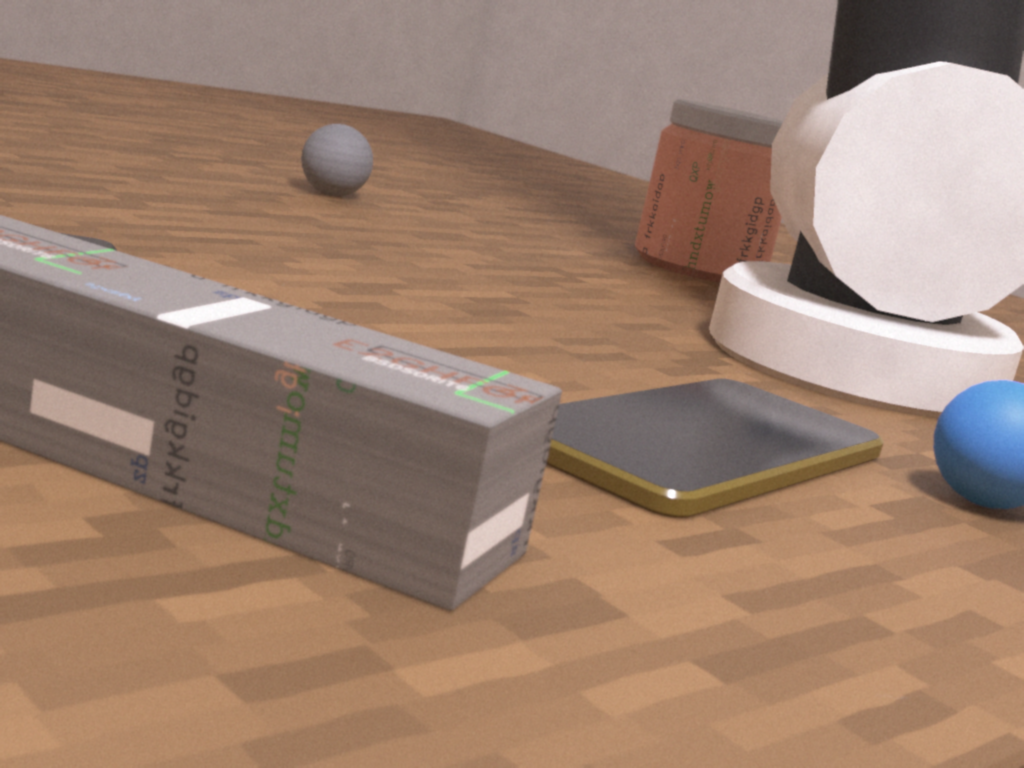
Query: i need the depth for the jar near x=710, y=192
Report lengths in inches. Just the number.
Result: 30.5
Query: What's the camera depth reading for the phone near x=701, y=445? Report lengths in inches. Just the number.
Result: 16.8
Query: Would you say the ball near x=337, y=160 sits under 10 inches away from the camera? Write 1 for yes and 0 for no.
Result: 0
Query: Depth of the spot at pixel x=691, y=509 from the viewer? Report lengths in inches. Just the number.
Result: 15.0
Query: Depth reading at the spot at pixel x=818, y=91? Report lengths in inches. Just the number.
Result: 24.6
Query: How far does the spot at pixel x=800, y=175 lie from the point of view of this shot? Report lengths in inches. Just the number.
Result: 22.9
